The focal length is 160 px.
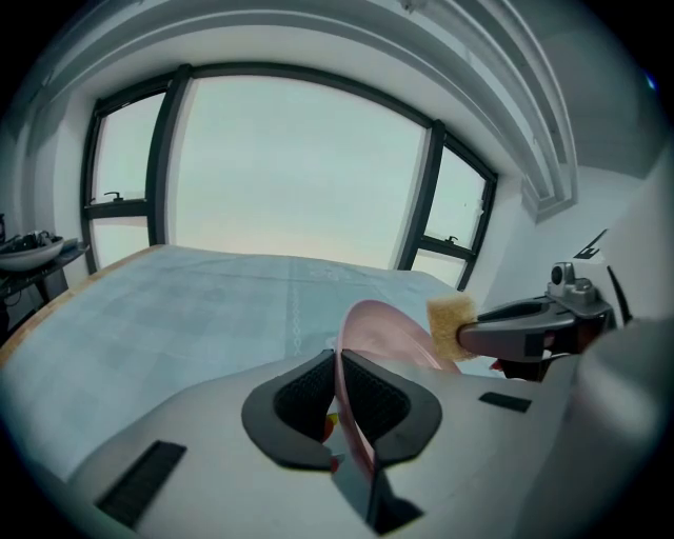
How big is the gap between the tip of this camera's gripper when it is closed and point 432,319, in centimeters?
9.3

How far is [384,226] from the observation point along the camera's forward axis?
1.043 meters

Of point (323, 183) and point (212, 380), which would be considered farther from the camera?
point (323, 183)

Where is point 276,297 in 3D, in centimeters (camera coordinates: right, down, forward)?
(-14.2, 6.3, 35.5)

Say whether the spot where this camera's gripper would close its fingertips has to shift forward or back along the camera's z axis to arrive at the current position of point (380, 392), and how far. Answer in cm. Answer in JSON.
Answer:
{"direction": "back", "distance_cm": 4.3}

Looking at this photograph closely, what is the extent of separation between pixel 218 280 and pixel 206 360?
0.256 meters

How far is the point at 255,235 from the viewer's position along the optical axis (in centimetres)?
86.7

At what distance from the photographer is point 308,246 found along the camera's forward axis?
0.971m

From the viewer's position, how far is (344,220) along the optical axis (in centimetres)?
96.4

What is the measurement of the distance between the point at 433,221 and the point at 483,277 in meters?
0.821

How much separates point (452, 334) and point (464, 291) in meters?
1.786

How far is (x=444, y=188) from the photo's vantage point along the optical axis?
1023 millimetres

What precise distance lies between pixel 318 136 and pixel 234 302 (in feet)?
3.103

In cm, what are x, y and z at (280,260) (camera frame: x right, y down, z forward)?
(-21.4, -3.7, 58.3)

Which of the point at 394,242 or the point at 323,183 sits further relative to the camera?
the point at 394,242

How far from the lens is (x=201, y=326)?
8.47 inches

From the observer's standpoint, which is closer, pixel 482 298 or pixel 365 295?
pixel 365 295

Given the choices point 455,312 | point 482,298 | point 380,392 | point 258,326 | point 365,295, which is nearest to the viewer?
point 380,392

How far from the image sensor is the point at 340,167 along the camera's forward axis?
0.837 metres

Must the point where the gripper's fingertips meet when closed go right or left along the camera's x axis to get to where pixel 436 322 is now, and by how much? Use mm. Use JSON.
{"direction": "right", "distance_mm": 91}

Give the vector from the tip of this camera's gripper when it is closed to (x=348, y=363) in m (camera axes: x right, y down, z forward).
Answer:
(-0.001, 0.008, -0.014)

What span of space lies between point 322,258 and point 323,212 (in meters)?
0.292

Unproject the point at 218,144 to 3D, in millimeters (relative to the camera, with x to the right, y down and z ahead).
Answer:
(-660, -702, 621)

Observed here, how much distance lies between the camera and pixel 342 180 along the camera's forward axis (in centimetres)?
86.8

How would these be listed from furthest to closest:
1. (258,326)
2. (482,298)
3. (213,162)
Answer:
(482,298), (213,162), (258,326)

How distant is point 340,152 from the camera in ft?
2.628

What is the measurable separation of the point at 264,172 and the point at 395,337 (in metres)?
0.969
